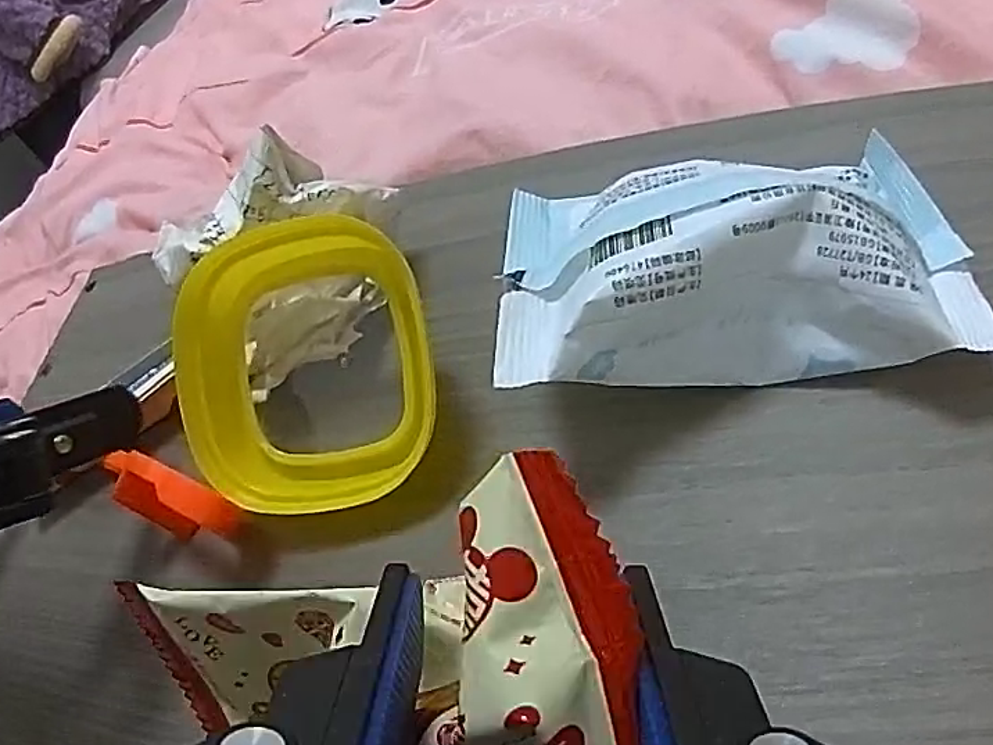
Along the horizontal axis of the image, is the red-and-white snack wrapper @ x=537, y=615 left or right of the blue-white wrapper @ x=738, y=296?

Left.

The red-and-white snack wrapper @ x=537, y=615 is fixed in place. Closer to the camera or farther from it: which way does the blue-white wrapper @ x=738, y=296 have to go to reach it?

Closer.

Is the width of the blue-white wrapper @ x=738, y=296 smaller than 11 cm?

Yep.

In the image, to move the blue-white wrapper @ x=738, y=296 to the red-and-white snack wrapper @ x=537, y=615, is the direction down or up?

Down.

